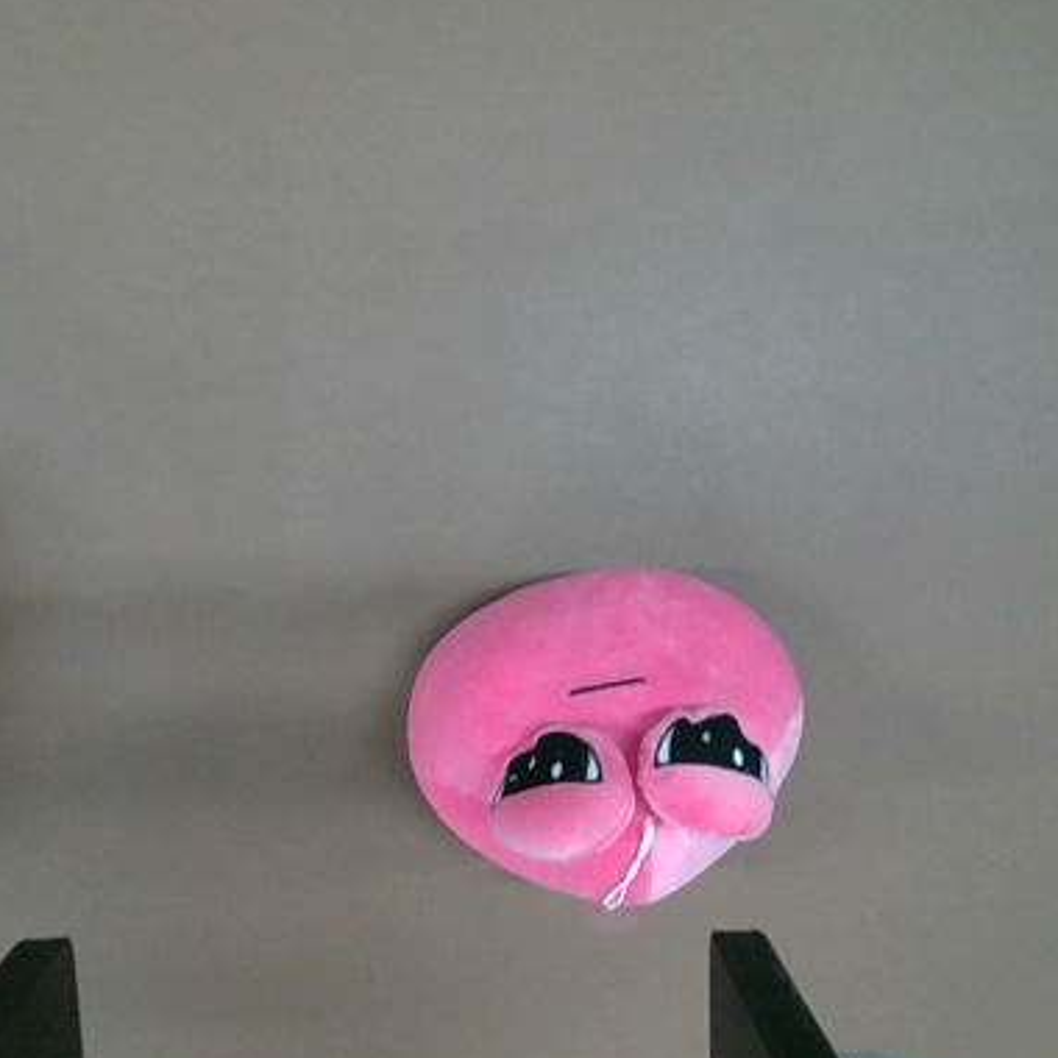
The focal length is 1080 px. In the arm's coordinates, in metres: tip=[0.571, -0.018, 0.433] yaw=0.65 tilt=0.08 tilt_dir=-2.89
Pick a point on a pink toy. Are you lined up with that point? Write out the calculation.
Pink toy: at (611, 714)
Where the gripper would land: (491, 626)
Gap right in the image ≈ 0.054 m
Gap up in the image ≈ -0.032 m
Image right, in the arm's axes = (cos(yaw), sin(yaw)) = (cos(0.65), sin(0.65)) = (0.796, 0.605)
Image up, in the arm's axes = (-sin(yaw), cos(yaw)) = (-0.605, 0.796)
Move = gap right · image right + gap up · image up = 0.054 · (0.796, 0.605) + (-0.032) · (-0.605, 0.796) = (0.062, 0.007) m
Goal = tip + move = (0.571, -0.018) + (0.062, 0.007) = (0.633, -0.011) m
Length of the move = √(0.062² + 0.007²) = 0.062 m
Lined up (within 0.02 m)? 0.062 ≥ 0.02, so no
